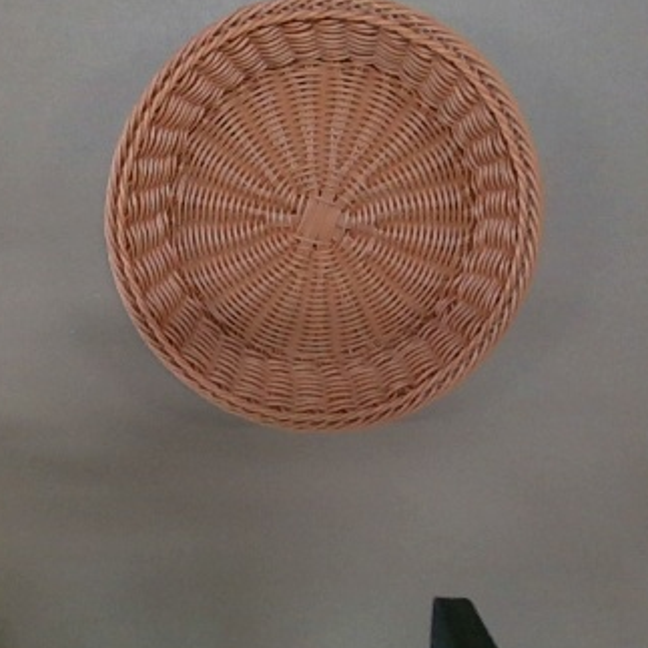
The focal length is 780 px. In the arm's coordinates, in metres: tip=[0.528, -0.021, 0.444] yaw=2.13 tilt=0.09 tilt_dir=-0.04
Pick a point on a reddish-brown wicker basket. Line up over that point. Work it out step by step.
Reddish-brown wicker basket: at (326, 207)
Going straight down, the gripper lands at: (276, 290)
Error right in the picture ≈ 0.037 m
Error up in the picture ≈ 0.061 m
Picture right, in the arm's axes = (cos(yaw), sin(yaw)) = (cos(2.13), sin(2.13)) = (-0.531, 0.848)
Picture up, in the arm's axes = (-sin(yaw), cos(yaw)) = (-0.848, -0.531)
Move = error right × picture right + error up × picture up = 0.037 × (-0.531, 0.848) + 0.061 × (-0.848, -0.531) = (-0.071, -0.001) m
Target = tip + move = (0.528, -0.021) + (-0.071, -0.001) = (0.457, -0.022) m
Distance to move = √((-0.071)² + (-0.001)²) = 0.071 m
Lined up already (within 0.02 m)? 0.071 ≥ 0.02, so no
